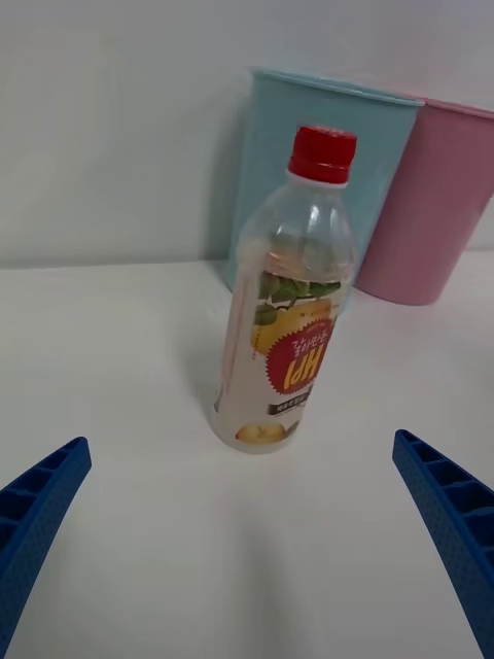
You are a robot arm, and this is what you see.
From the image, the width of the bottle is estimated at 2.5 in.
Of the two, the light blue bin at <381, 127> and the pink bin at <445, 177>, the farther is the pink bin.
